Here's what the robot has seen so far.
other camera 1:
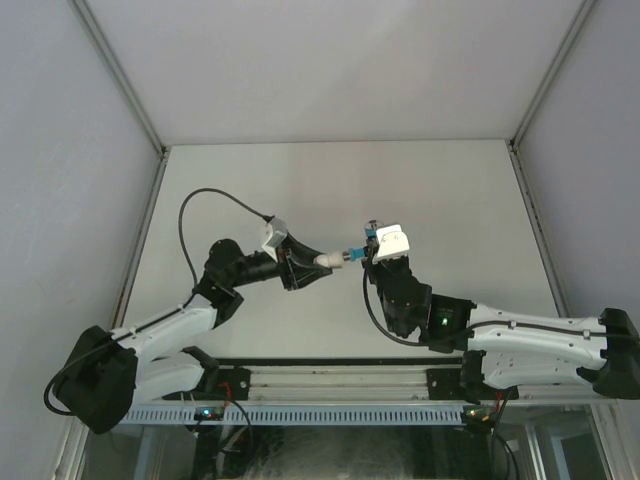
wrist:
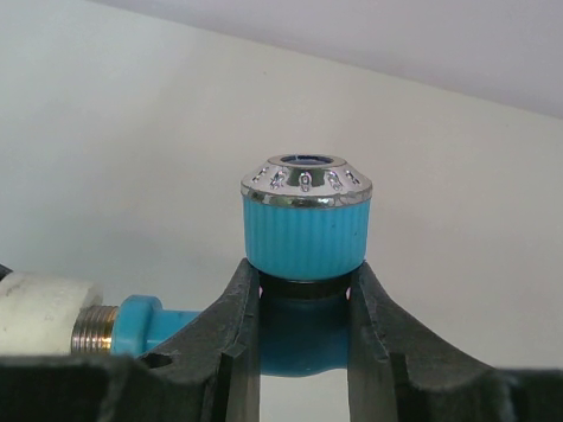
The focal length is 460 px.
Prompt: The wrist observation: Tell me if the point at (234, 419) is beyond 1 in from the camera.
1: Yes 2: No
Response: 1

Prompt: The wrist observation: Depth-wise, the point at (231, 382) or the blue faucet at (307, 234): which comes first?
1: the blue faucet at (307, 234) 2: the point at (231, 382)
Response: 2

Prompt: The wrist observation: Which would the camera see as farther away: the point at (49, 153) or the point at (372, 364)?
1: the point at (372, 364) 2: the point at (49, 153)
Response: 2

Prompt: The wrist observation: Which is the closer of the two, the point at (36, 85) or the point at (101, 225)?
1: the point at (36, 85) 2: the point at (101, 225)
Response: 2

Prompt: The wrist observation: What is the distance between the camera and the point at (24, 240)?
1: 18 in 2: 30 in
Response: 1

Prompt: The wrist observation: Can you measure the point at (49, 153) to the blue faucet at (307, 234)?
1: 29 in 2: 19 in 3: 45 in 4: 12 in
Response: 2

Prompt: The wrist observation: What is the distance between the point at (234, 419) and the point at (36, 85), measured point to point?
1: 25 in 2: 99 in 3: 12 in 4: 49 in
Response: 1

